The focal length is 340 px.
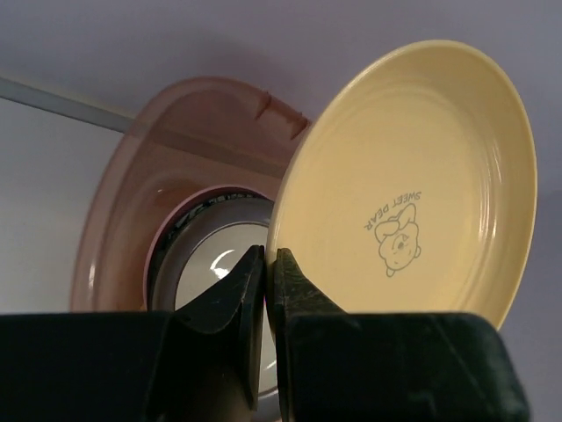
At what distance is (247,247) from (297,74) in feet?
0.611

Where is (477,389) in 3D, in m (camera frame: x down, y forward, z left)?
(0.015, 0.030, -0.017)

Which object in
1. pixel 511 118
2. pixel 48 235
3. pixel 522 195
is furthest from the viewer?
pixel 48 235

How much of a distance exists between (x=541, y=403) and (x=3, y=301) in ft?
2.559

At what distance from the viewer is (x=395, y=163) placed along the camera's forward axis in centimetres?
16.5

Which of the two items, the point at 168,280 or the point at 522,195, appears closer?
the point at 522,195

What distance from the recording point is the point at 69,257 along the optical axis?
1.096ft

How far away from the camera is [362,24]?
0.292m

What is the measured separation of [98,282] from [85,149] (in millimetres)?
225

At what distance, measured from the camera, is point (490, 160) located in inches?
7.77

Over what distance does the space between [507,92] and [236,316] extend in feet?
0.585

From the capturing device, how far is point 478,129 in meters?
0.185

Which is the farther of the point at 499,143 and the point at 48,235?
the point at 48,235

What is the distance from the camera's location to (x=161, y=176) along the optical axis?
1.315 feet

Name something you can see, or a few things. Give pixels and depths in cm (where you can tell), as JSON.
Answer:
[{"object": "reddish-brown plastic bin", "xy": [123, 211]}, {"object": "round yellow-orange plate", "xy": [413, 176], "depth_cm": 17.3}, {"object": "shiny metal plate", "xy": [206, 268], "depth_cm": 33.6}]

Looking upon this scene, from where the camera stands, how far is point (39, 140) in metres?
0.350

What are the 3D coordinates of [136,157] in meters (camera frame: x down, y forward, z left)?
(-0.042, 0.245, 0.105)

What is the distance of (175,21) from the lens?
0.291m
